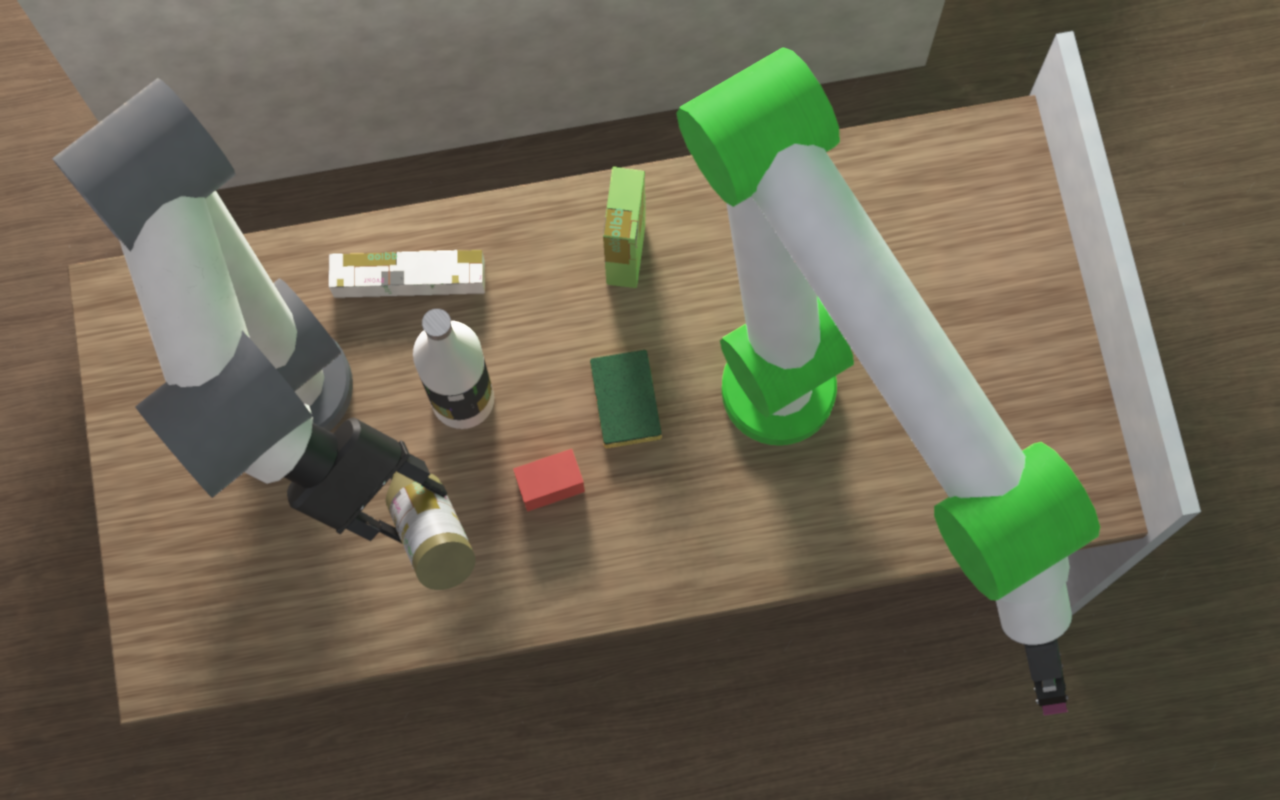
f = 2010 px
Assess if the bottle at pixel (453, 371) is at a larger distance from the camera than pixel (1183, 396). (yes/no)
no

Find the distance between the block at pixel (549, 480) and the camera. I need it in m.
2.33

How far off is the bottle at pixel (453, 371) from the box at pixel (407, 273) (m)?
0.25

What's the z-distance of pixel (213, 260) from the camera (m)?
1.82

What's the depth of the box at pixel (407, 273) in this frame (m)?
2.41

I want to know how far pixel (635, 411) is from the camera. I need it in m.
2.38

